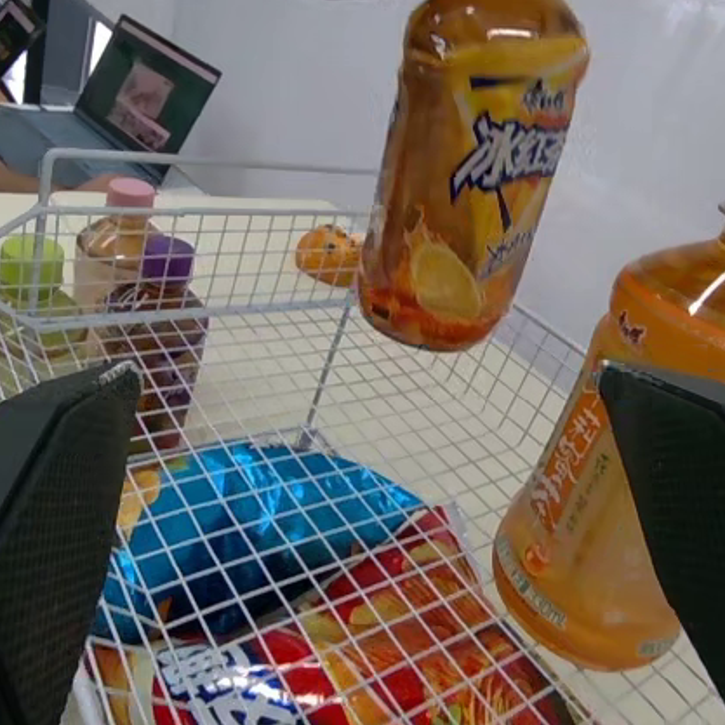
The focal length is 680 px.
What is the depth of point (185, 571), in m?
0.283
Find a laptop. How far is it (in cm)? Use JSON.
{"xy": [141, 99], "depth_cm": 123.1}
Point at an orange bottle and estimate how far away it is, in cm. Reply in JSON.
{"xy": [494, 51], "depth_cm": 19.1}
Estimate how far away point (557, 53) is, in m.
0.194
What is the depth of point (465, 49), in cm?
19.3
